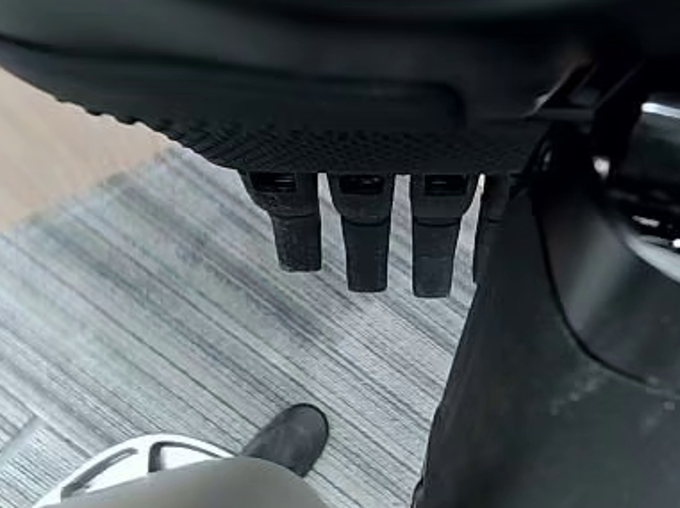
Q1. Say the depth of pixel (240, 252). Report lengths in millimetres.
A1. about 597 mm

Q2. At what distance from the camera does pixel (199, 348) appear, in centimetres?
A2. about 57.2 cm

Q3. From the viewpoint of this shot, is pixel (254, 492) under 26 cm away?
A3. yes

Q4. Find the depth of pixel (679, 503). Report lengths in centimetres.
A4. about 5.7 cm

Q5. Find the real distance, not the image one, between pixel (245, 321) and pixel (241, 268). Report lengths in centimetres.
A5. about 5.7 cm

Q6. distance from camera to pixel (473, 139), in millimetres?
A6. about 76 mm

